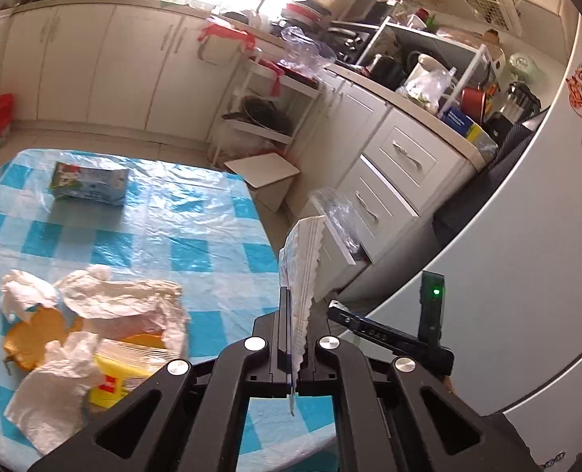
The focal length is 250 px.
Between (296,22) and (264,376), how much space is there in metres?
1.705

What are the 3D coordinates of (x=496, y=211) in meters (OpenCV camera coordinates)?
(0.398, -0.045, 0.350)

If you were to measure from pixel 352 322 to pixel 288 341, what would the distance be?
207 millimetres

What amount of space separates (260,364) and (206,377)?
1.9 centimetres

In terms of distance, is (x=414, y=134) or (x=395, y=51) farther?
(x=395, y=51)

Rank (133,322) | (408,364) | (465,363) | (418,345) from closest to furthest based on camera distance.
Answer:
1. (408,364)
2. (133,322)
3. (418,345)
4. (465,363)

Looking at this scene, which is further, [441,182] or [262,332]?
[441,182]

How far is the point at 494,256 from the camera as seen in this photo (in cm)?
35.2

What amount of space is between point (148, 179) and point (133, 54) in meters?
0.989

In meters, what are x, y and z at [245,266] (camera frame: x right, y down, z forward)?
(-0.065, 0.043, 0.346)

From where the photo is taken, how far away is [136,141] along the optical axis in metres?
1.095

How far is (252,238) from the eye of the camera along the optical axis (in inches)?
15.50

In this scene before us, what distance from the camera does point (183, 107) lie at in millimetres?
1065

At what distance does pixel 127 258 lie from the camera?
0.257 m

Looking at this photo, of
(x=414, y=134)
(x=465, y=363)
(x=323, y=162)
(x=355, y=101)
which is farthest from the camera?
(x=323, y=162)

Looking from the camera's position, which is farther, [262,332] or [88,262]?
[88,262]

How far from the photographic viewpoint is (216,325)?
0.261 m

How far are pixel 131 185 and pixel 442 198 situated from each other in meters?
0.751

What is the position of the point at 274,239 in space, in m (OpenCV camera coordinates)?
(-0.074, 0.017, 1.094)

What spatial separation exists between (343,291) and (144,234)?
29.27 inches

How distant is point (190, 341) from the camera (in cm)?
23.1

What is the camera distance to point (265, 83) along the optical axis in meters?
1.017

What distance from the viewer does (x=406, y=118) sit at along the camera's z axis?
676 mm
